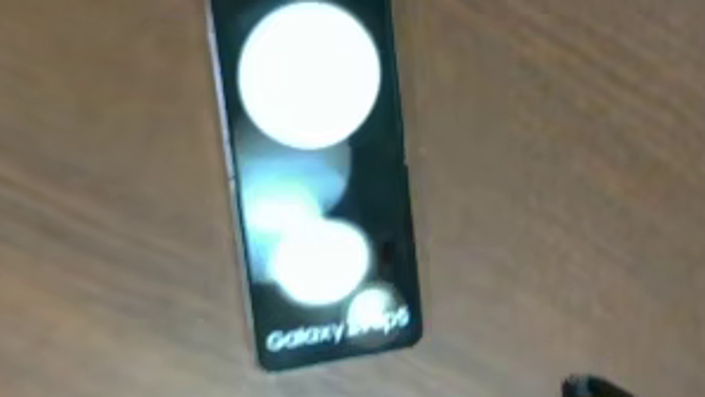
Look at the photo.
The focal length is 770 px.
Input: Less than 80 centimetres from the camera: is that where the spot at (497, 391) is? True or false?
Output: true
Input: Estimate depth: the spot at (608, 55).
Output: The spot at (608, 55) appears at a camera distance of 35.2 centimetres.
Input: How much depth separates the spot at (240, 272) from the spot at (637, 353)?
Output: The spot at (637, 353) is more remote from the camera than the spot at (240, 272) by 6.6 centimetres.
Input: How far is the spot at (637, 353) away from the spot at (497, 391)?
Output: A string stretched from the spot at (637, 353) to the spot at (497, 391) would measure 6.9 centimetres.
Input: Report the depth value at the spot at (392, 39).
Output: The spot at (392, 39) lies at roughly 31.1 centimetres from the camera.
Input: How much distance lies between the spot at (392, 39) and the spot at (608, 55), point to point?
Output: The distance separating the spot at (392, 39) and the spot at (608, 55) is roughly 10.2 centimetres.
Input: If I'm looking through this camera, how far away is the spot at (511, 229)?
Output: From the viewpoint of this photo, the spot at (511, 229) is 35.0 centimetres away.
